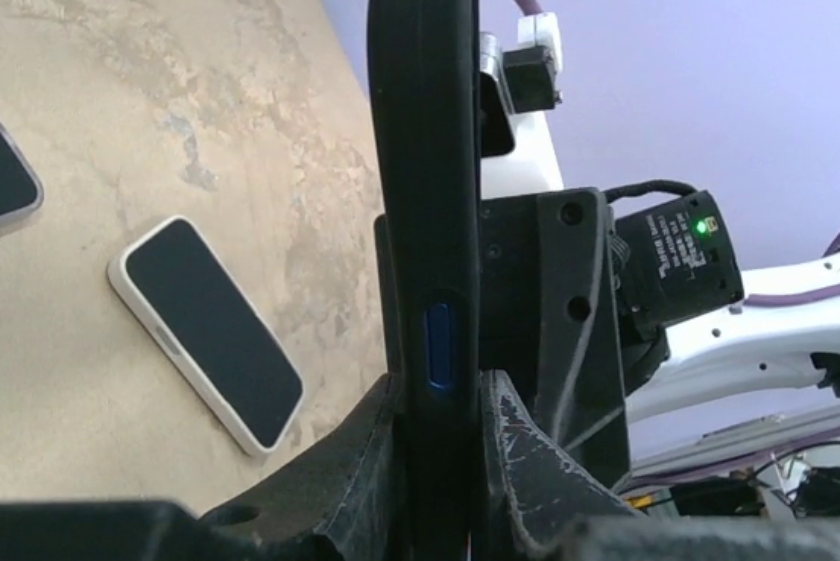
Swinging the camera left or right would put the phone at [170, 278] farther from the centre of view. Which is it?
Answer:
right
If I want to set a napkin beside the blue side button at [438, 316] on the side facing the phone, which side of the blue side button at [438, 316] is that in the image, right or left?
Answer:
left
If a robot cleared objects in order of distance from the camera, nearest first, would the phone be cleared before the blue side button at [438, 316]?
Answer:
no
